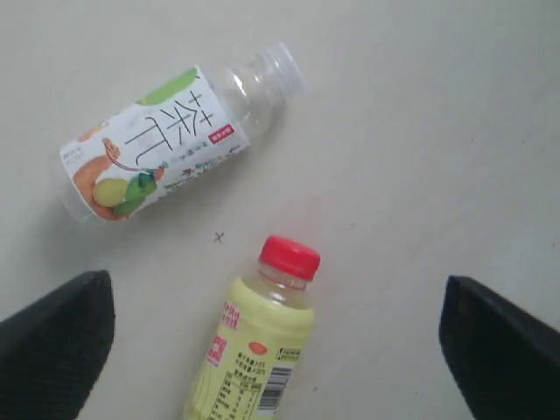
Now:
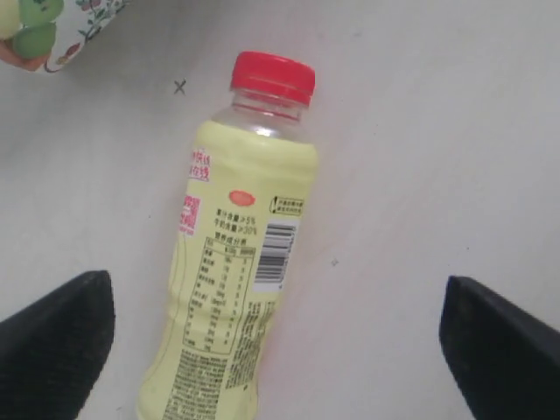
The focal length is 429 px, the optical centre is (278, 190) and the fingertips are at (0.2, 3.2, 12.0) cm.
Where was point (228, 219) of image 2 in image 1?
[246, 361]
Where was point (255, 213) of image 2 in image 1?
[265, 359]
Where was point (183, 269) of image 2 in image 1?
[206, 391]
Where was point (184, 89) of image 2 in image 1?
[221, 239]
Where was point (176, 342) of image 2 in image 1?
out of view
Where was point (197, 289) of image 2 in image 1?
[215, 409]
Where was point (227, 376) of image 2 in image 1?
out of view
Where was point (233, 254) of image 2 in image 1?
[246, 388]
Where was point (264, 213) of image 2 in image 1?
[272, 360]
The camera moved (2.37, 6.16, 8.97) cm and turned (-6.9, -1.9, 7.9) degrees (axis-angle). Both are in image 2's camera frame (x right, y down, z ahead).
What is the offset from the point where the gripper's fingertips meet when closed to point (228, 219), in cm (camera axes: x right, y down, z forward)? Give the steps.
Same point in image 1: (246, 361)
Lens distortion: small
Corrected for the turn = (246, 361) rotated by (6.9, 1.9, -7.9) degrees = (281, 305)
Shift in y = 305 − 219 = 86 px
Pixels from centre = 305 − 190 = 115 px
Depth = (focal length × move down − pixels from centre × move ahead) ÷ shift = (429 × 6.16 − 115 × 8.97) ÷ 86 = (2642.64 − 1031.55) ÷ 86 = 1611.09 ÷ 86 = 18.7 cm
Right of the camera = (x − centre x) × depth ÷ focal length = (228 − 278) × 18.7 ÷ 429 = -2.2 cm
Down from the camera = (y − centre y) × depth ÷ focal length = (219 − 190) × 18.7 ÷ 429 = 1.3 cm
Offset = (right, down, depth) − fingertips = (-2.2, 1.3, 18.7) − (0.2, 3.2, 12.0) = (-2.4, -1.9, 6.7) cm
Between the fingers? no
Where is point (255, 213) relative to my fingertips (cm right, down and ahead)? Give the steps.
Same point in image 1: (265, 359)
Lens distortion: small
Corrected for the turn = (265, 359) rotated by (6.9, 1.9, -7.9) degrees = (298, 301)
Shift in y = 301 − 213 = 88 px
Pixels from centre = 301 − 190 = 111 px
Depth = (focal length × move down − pixels from centre × move ahead) ÷ shift = (429 × 6.16 − 111 × 8.97) ÷ 88 = (2642.64 − 995.67) ÷ 88 = 1646.97 ÷ 88 = 18.7 cm
Right of the camera = (x − centre x) × depth ÷ focal length = (255 − 278) × 18.7 ÷ 429 = -1.0 cm
Down from the camera = (y − centre y) × depth ÷ focal length = (213 − 190) × 18.7 ÷ 429 = 1.0 cm
Offset = (right, down, depth) − fingertips = (-1.0, 1.0, 18.7) − (0.2, 3.2, 12.0) = (-1.2, -2.2, 6.7) cm
Between the fingers? no
